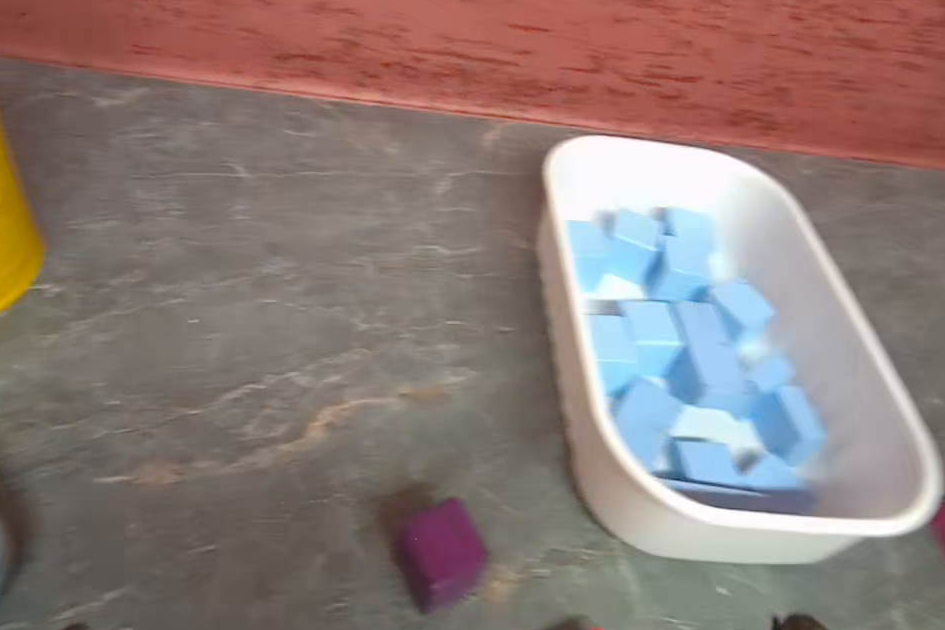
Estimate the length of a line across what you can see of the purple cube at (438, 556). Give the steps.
Real size ≈ 3.4 cm
Edges: (404, 572), (480, 538)
Apparent size = √((480 - 404)² + (572 - 538)²) = 83 px
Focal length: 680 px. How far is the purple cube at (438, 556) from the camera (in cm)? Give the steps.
Distance from the camera = focal length · real size / apparent size = 680 · 3.4 / 83 = 27.9 cm
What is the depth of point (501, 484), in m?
0.335
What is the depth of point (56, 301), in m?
0.363
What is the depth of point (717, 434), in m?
0.376
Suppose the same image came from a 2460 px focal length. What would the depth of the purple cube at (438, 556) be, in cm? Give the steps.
Distance from the camera = focal length · real size / apparent size = 2460 · 3.4 / 83 = 100.8 cm
